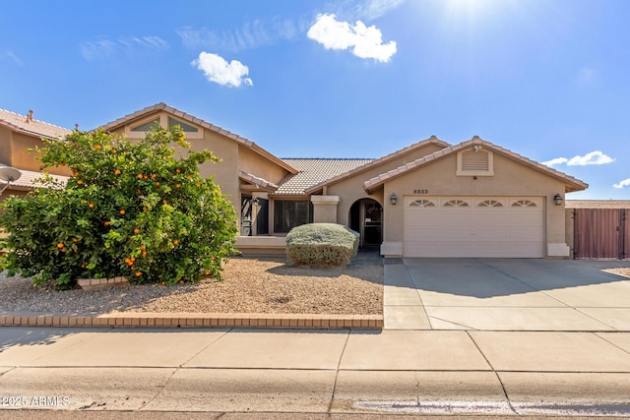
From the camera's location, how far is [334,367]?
174 inches

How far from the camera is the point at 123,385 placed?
4062 millimetres

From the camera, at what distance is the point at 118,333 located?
562cm

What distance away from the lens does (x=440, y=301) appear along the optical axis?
7.30 m

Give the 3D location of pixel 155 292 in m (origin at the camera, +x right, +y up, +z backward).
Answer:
(-3.34, -1.73, -7.46)

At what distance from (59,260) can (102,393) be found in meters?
4.99

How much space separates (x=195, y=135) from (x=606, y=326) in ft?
48.3

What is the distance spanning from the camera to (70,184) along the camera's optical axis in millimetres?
7820

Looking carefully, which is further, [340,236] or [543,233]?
[543,233]

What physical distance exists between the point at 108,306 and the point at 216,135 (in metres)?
10.1

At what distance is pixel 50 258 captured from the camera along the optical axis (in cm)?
760

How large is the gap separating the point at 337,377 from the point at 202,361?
176 cm

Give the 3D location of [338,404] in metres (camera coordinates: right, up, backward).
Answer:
(0.24, -2.01, -3.67)

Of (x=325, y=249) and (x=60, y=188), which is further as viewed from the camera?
(x=325, y=249)

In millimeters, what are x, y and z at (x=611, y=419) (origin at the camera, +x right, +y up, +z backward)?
(2819, -1992, -3391)

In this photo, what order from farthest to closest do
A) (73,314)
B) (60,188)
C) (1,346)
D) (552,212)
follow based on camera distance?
(552,212) > (60,188) > (73,314) > (1,346)

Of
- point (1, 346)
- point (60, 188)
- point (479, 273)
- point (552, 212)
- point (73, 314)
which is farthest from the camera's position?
point (552, 212)

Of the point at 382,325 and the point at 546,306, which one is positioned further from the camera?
the point at 546,306

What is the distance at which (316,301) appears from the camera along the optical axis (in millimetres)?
6863

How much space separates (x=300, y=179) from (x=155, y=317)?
50.5 ft

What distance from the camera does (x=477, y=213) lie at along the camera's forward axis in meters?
13.4

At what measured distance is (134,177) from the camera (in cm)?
796

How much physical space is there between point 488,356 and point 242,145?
13059 millimetres
